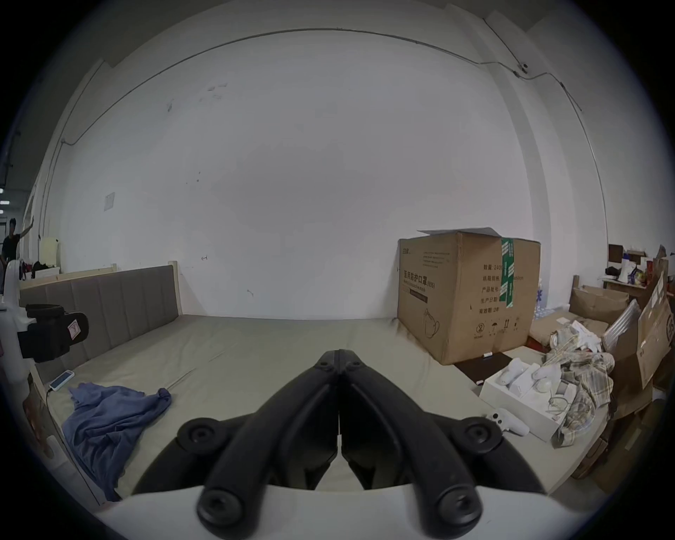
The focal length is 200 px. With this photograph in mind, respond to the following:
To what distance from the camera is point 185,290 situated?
3.722 ft

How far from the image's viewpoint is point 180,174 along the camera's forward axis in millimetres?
1055

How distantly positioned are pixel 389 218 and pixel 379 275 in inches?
13.94

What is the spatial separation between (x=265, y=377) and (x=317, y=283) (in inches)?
26.80

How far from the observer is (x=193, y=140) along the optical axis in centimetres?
103.6

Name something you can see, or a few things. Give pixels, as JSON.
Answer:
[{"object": "short-sleeved shirt", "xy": [110, 420]}, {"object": "phone", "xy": [61, 379]}]

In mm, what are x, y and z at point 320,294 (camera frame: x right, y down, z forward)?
(-104, 144, 1189)

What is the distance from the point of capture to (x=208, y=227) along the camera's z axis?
1112 millimetres

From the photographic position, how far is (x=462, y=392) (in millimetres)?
453

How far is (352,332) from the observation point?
1.001 m

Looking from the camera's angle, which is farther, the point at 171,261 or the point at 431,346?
the point at 171,261

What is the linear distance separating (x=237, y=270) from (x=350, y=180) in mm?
891

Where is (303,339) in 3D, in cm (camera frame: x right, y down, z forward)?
(-15.8, 32.6, 89.5)

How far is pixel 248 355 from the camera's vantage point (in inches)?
27.70

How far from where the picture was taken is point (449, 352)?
2.053ft

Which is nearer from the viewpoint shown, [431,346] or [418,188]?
[431,346]

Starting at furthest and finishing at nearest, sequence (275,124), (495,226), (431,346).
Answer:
1. (495,226)
2. (275,124)
3. (431,346)

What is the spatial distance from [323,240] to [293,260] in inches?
8.38
